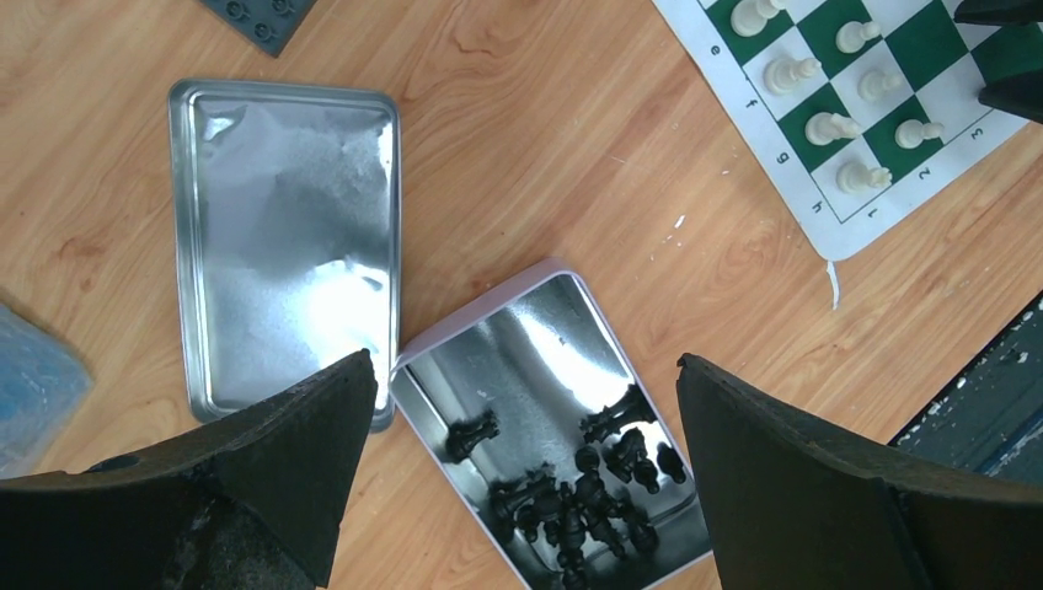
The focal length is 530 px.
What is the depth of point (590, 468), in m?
0.336
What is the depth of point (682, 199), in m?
0.310
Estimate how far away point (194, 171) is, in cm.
28.7
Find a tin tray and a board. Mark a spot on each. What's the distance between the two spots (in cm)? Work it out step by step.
Tin tray: pixel (284, 150), depth ≈ 28.7 cm
Board: pixel (950, 55), depth ≈ 30.1 cm
Difference in the image plane ≈ 37.9 cm
Depth difference = 30.1 − 28.7 = 1.4 cm
Total distance = √(difference in the image plane² + depth difference²) = √(37.9² + 1.4²) = 37.9 cm
